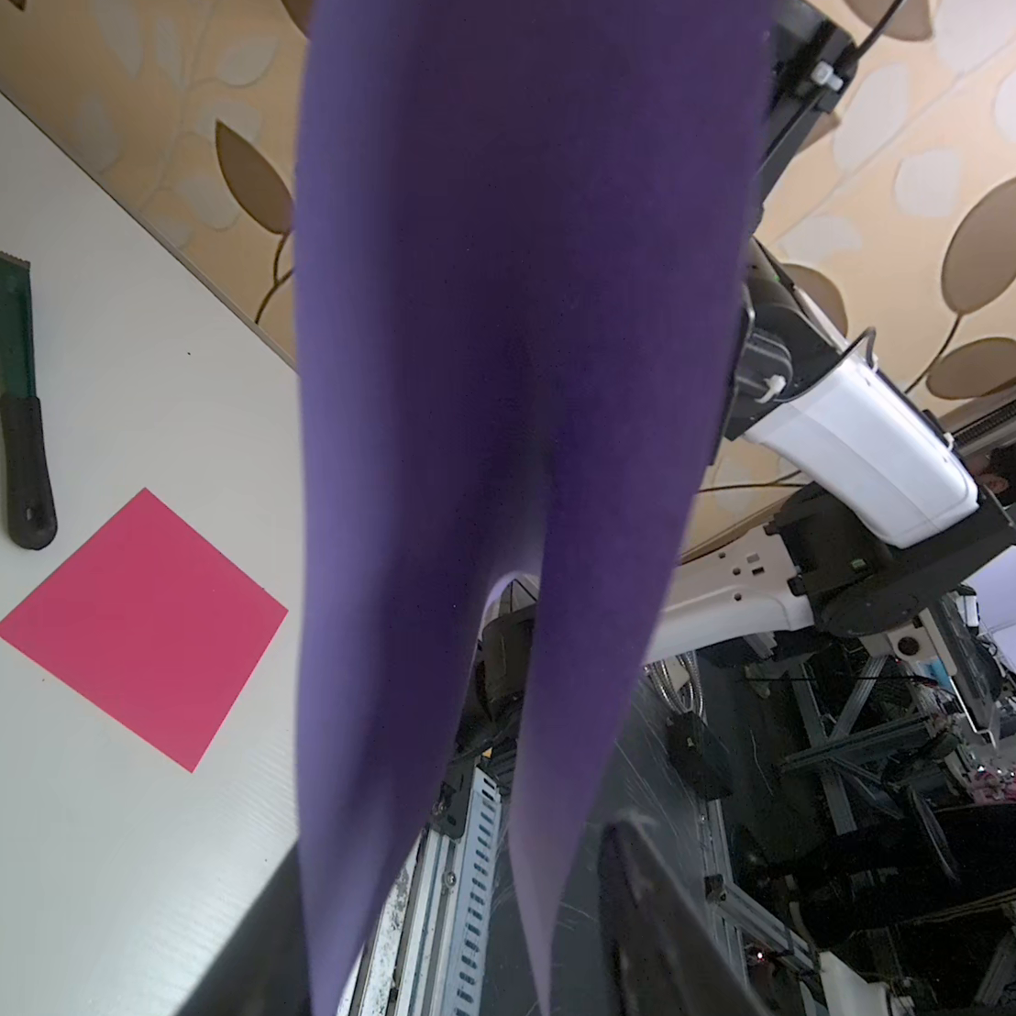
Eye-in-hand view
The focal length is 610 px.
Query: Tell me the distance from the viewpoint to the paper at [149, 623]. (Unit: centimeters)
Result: 43.0
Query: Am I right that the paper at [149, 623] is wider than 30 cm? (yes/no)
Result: No.
